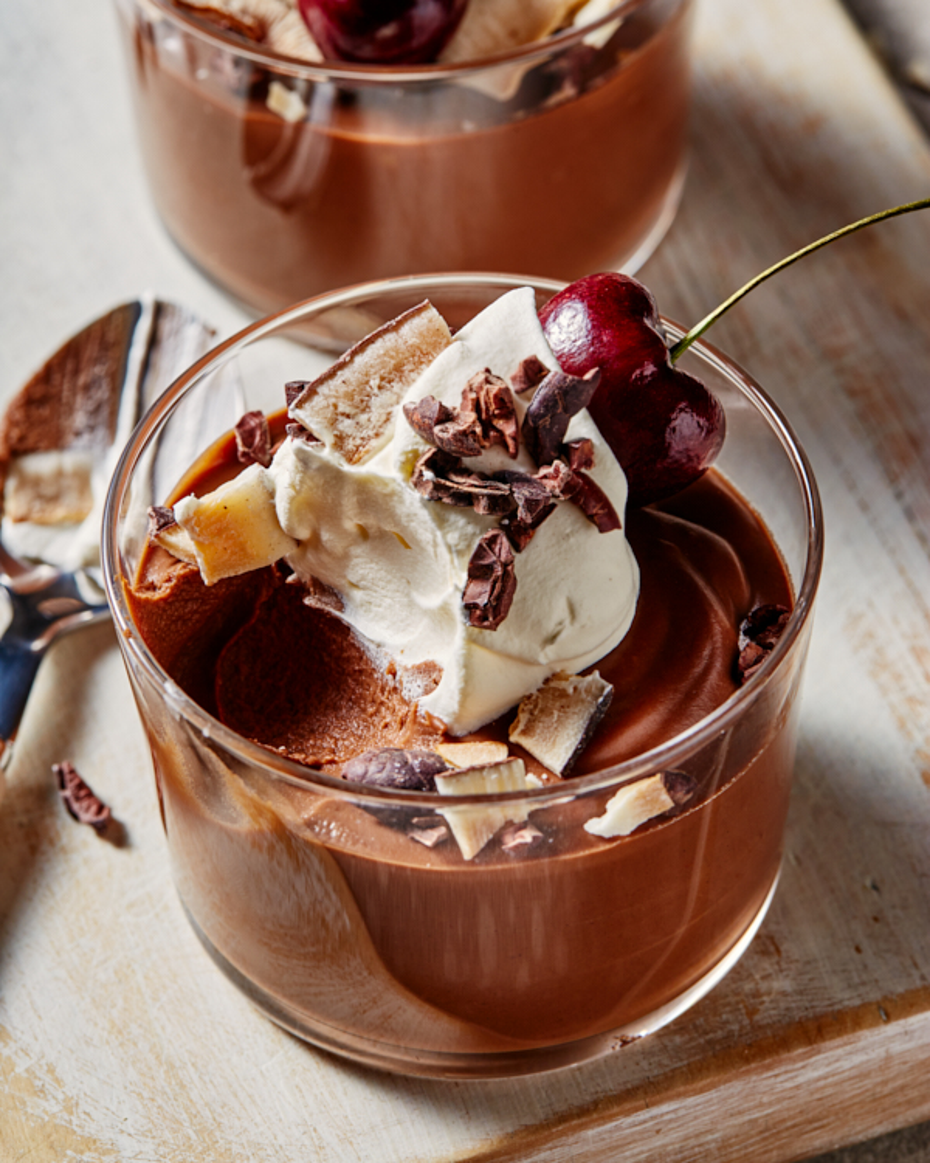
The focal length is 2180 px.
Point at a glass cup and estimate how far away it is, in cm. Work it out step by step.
Position in the image: (427, 907)
Endpoints: (197, 368), (619, 1044)
Size in the image = √((619 − 197)² + (1044 − 368)²) = 797 px
Actual size ≈ 9.3 cm
Distance from the camera = focal length × actual size / size in the image = 2180 × 9.3 / 797 = 25.4 cm
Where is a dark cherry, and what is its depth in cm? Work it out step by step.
Position in the image: (636, 385)
Endpoints: (580, 279), (688, 481)
Size in the image = √((688 − 580)² + (481 − 279)²) = 229 px
Actual size ≈ 2.7 cm
Distance from the camera = focal length × actual size / size in the image = 2180 × 2.7 / 229 = 25.7 cm
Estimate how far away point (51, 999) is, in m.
0.28
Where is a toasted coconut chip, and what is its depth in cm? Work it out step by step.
Position in the image: (371, 383)
Endpoints: (320, 438), (437, 312)
Size in the image = √((437 − 320)² + (438 − 312)²) = 172 px
Actual size ≈ 2.0 cm
Distance from the camera = focal length × actual size / size in the image = 2180 × 2.0 / 172 = 25.3 cm
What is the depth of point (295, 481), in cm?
25.6
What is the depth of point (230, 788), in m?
0.24
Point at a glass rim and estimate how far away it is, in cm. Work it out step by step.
Position in the image: (430, 799)
Endpoints: (107, 532), (808, 607)
Size in the image = √((808 − 107)² + (607 − 532)²) = 705 px
Actual size ≈ 7.9 cm
Distance from the camera = focal length × actual size / size in the image = 2180 × 7.9 / 705 = 24.4 cm
